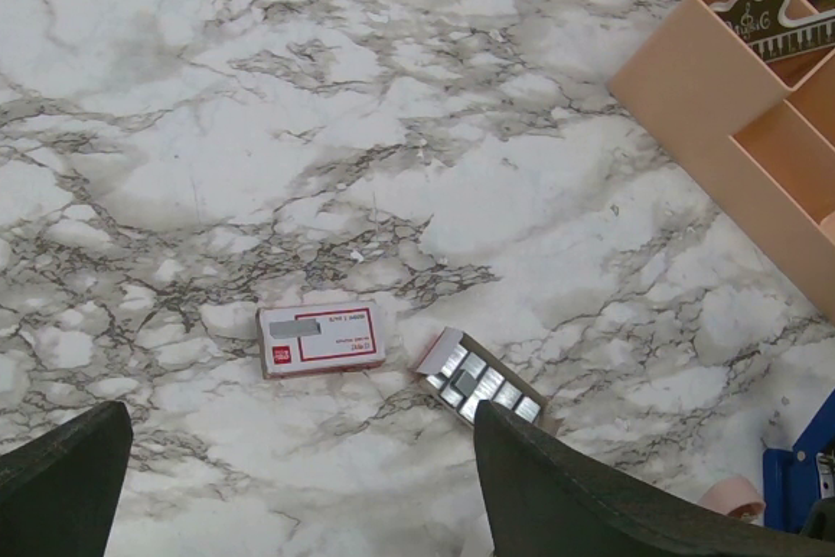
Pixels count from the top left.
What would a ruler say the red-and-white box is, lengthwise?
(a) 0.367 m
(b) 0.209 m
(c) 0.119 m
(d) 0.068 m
d
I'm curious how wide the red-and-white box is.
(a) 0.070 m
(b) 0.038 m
b
